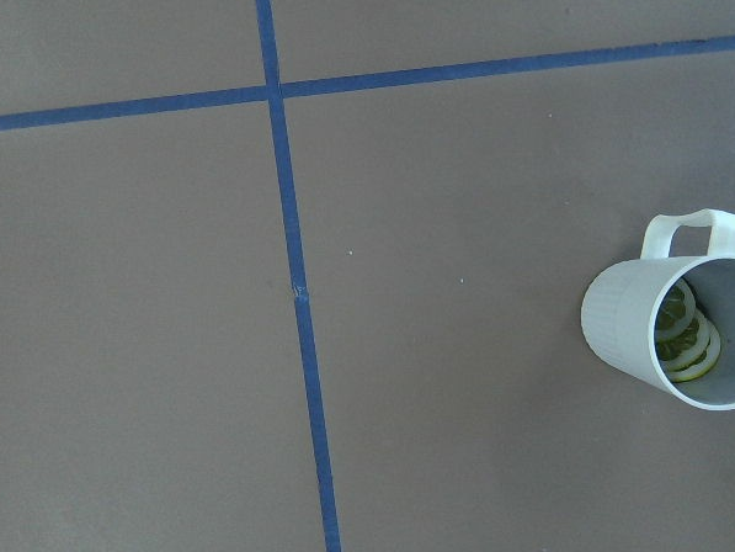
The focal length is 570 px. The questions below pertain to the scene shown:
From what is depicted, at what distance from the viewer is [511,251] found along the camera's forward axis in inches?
15.52

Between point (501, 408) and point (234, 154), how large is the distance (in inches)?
9.89

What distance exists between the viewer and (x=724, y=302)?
35.2 cm

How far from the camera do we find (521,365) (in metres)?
0.40

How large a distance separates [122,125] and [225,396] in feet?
0.63

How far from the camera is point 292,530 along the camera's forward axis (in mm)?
391

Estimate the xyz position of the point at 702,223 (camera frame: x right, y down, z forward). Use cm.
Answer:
(20.0, -3.1, 33.8)

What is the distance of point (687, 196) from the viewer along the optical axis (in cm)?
39.8

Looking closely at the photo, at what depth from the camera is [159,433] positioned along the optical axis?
1.265ft

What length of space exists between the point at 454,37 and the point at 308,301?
0.20m

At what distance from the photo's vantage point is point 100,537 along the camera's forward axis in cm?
38.5

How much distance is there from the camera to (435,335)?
39.3cm

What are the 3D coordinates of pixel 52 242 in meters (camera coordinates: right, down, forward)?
(-0.208, -0.022, 0.380)

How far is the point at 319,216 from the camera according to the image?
1.274 feet

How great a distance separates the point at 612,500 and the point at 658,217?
0.655 feet

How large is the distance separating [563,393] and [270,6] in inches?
13.01

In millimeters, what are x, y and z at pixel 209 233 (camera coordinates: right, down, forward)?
(-105, -28, 385)

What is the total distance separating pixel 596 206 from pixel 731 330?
0.378ft
